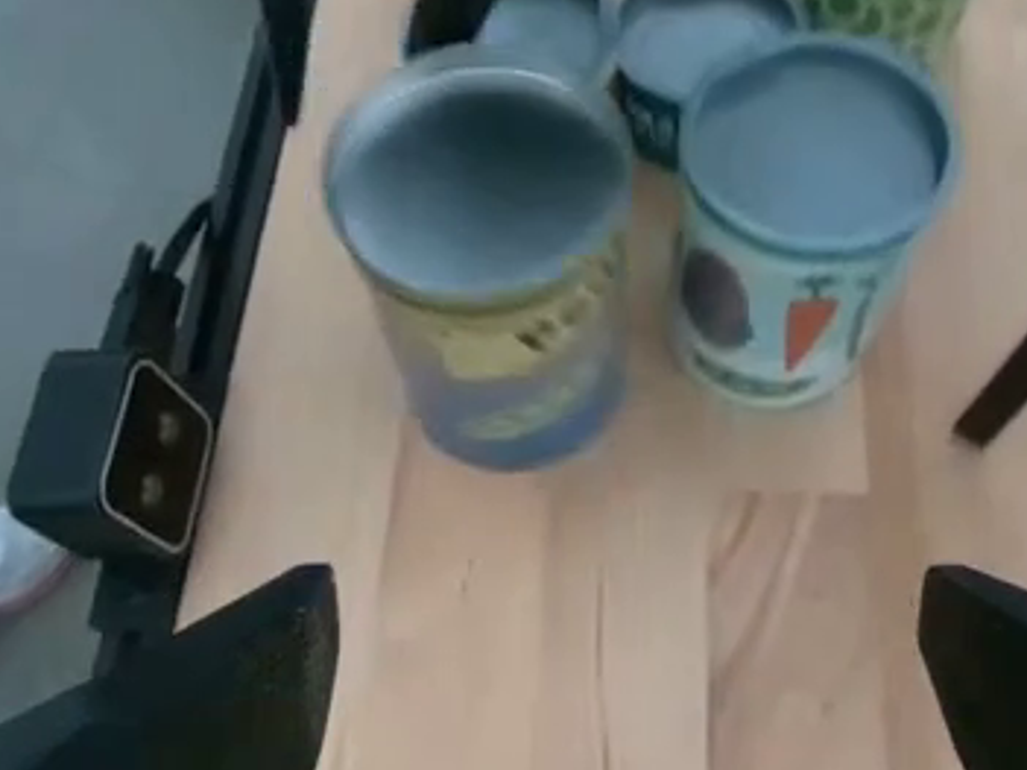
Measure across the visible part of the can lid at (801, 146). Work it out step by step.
Real span ≈ 6.4 cm
Edges: (683, 146), (955, 146)
Span in pixels = 955 - 683 = 272 px
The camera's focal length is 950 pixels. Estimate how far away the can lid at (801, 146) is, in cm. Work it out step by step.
Depth = focal length * real span / span in pixels = 950 * 6.4 / 272 = 22.4 cm
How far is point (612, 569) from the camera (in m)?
0.271
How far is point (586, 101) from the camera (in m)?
0.212
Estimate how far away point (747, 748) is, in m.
0.249
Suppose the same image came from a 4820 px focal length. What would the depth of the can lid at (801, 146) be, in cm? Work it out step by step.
Depth = focal length * real span / span in pixels = 4820 * 6.4 / 272 = 113.4 cm
